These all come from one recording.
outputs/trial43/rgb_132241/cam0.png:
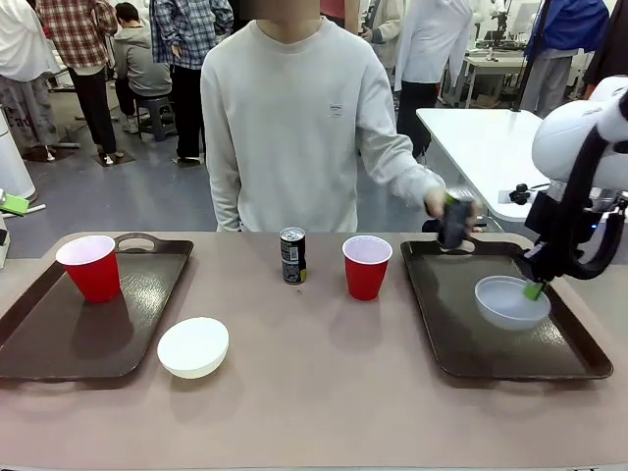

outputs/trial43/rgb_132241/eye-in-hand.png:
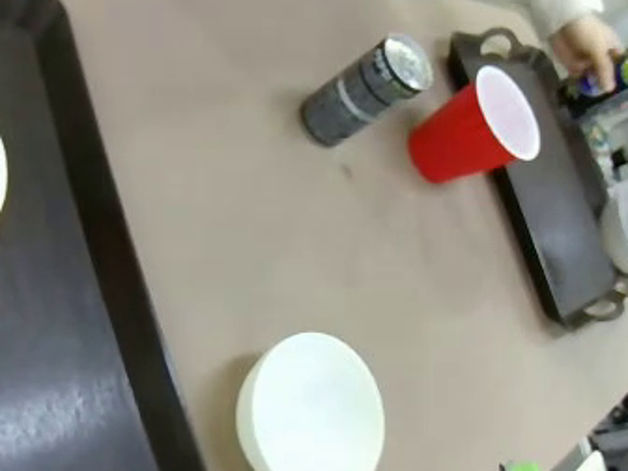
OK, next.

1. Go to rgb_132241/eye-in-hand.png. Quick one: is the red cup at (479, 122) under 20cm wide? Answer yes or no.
Yes
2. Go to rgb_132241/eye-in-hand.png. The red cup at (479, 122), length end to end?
It's about 13.1cm long.
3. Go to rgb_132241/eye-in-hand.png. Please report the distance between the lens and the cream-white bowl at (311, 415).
Looks like 43.5cm.
